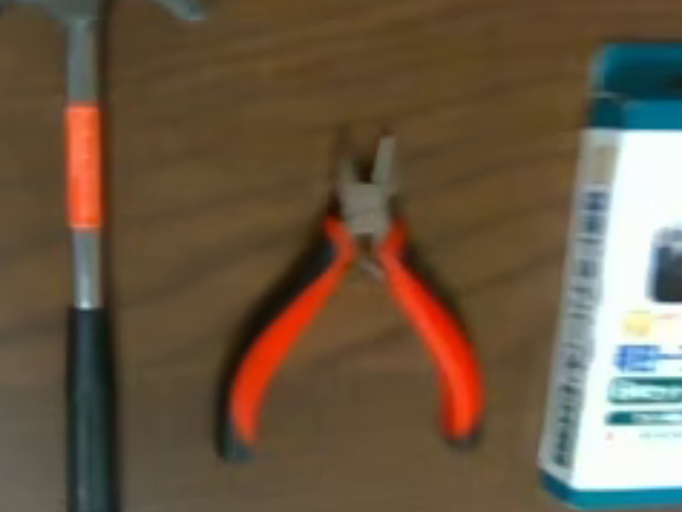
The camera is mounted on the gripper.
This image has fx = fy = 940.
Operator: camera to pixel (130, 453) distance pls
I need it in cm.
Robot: 29.1 cm
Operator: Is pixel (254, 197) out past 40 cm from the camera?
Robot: No
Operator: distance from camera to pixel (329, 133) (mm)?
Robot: 297 mm
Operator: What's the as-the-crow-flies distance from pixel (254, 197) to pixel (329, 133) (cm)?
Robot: 3.0 cm
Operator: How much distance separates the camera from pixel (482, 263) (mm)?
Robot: 321 mm
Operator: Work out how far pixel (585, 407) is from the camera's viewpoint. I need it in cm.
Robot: 31.9 cm
